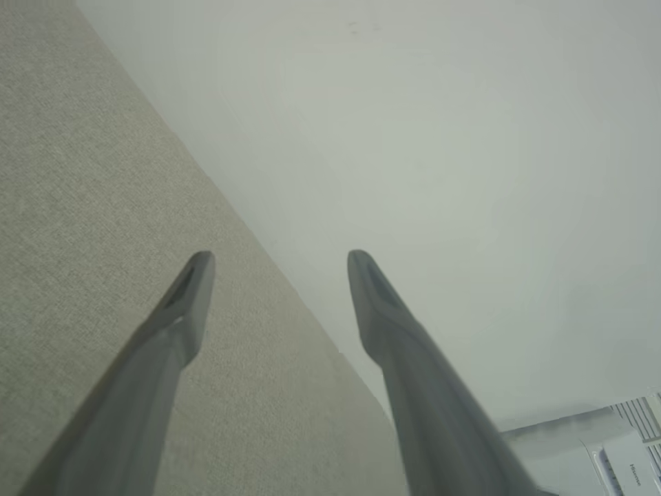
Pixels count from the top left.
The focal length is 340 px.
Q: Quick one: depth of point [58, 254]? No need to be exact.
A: roughly 18 cm
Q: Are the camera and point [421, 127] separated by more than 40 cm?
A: yes
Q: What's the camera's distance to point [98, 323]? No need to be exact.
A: roughly 19 cm
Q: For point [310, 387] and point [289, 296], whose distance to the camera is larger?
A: point [289, 296]
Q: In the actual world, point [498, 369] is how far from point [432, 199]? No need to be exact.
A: roughly 60 cm
